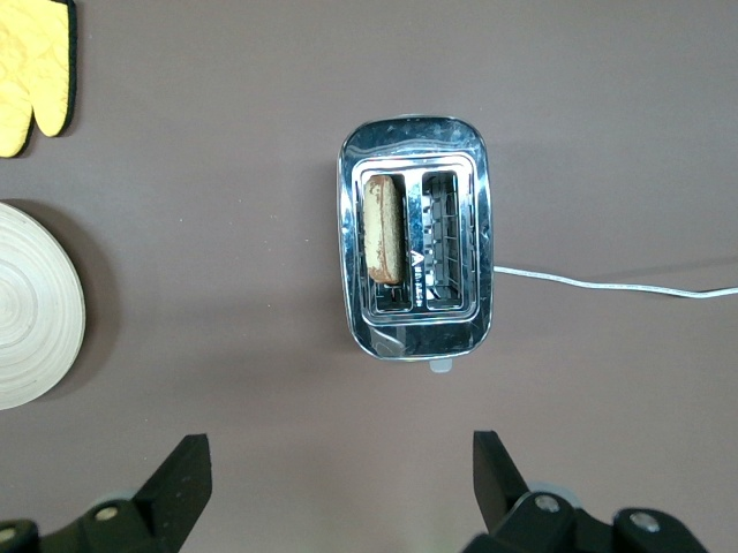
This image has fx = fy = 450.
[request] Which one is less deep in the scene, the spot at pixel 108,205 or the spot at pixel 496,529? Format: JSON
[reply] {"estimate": "spot at pixel 496,529"}
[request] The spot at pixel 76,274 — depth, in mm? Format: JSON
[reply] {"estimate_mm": 621}
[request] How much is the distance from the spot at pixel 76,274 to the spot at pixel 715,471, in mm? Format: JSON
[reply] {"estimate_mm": 973}
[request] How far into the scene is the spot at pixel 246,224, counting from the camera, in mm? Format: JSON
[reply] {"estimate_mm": 634}
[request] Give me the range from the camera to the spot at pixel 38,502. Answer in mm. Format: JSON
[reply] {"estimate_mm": 692}
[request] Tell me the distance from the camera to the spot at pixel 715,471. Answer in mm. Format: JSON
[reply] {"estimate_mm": 659}
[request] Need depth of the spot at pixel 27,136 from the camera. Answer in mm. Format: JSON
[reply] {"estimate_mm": 621}
